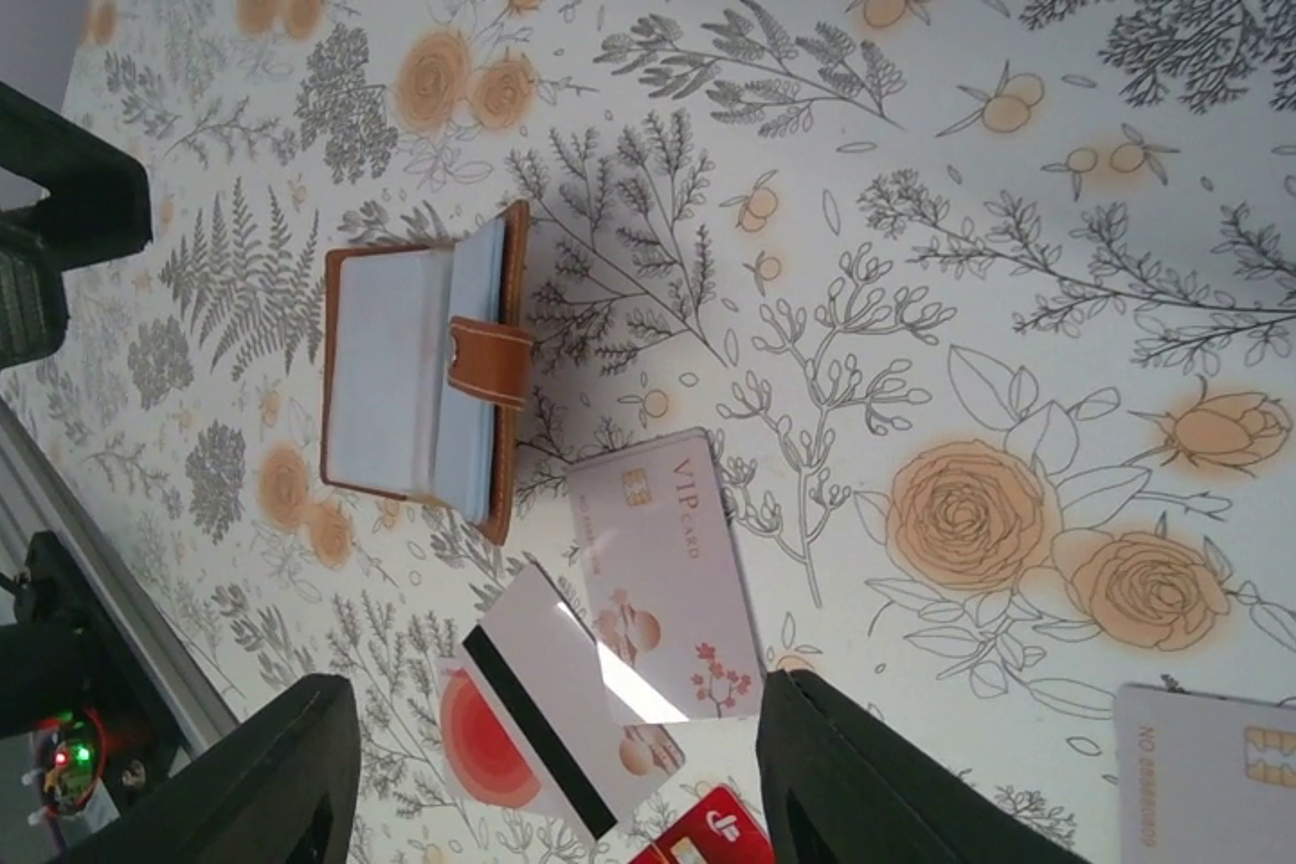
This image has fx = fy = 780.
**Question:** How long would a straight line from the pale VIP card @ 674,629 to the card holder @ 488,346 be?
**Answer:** 0.107 m

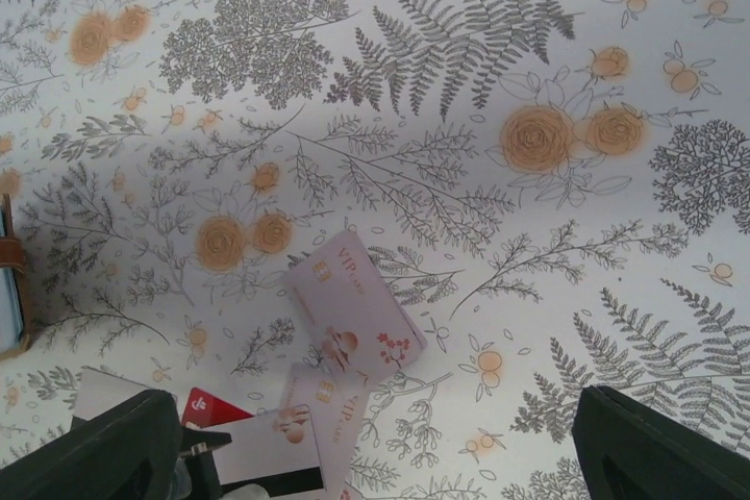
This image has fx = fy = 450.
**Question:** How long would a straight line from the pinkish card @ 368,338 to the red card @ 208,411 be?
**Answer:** 0.123 m

